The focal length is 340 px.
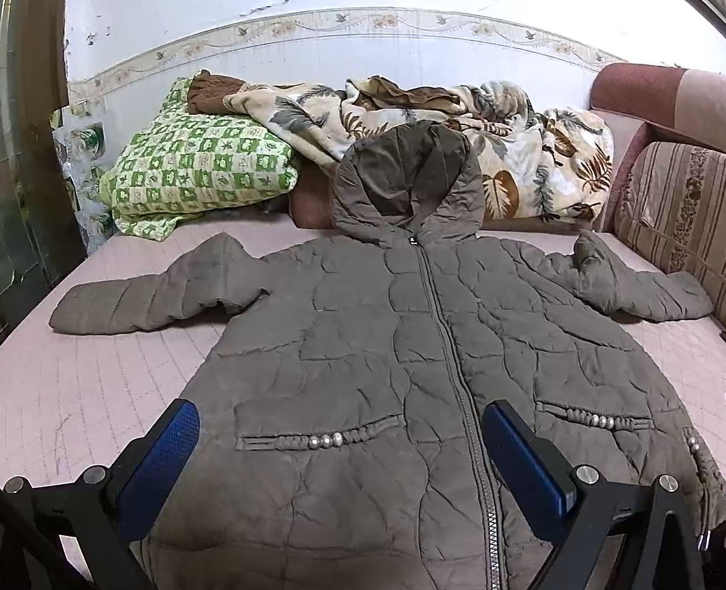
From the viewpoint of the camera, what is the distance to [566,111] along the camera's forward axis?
2.551ft

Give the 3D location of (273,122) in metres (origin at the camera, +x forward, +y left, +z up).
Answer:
(0.632, 0.185, 0.370)

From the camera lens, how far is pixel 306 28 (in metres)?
0.76

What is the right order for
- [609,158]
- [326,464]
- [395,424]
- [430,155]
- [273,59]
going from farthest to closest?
[273,59] > [609,158] > [430,155] > [395,424] > [326,464]

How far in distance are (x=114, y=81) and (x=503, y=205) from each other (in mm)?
1312

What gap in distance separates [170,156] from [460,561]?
835 millimetres

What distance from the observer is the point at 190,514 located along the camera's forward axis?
0.17 metres

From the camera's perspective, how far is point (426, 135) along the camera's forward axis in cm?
54.4

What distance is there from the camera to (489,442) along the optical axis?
0.341 ft

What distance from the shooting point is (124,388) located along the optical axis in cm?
30.6

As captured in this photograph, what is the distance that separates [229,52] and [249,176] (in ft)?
1.84

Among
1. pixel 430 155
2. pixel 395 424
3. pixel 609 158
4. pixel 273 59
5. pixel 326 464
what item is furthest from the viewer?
pixel 273 59

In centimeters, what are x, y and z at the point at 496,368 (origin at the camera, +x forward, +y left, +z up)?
(30.8, -13.2, -7.1)

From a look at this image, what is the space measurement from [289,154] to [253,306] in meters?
0.38

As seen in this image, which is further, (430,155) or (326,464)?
(430,155)

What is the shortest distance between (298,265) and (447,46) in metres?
0.84

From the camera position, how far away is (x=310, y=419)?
261 mm

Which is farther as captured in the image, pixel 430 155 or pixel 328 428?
pixel 430 155

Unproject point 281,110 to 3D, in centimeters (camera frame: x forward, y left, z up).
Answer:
(63.5, 17.1, 40.2)

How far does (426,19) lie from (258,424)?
1096 mm

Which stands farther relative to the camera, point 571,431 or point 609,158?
point 609,158

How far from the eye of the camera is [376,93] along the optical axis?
0.77 meters

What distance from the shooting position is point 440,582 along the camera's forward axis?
0.15 meters
